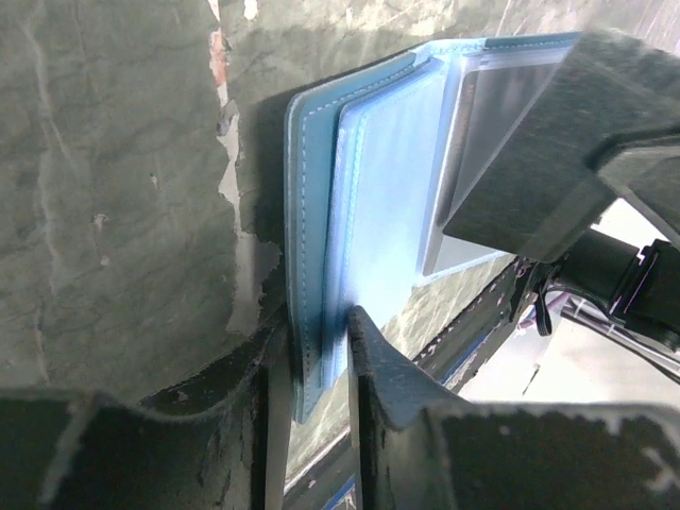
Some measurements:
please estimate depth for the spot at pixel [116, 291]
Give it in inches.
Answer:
3.9
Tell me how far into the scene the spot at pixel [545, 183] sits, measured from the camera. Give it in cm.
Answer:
16.8
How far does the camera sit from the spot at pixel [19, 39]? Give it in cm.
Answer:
6.7
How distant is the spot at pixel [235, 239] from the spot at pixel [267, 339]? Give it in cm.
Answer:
2.8
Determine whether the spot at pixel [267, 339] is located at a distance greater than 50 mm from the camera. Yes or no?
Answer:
yes
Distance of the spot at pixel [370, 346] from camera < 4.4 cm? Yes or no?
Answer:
no
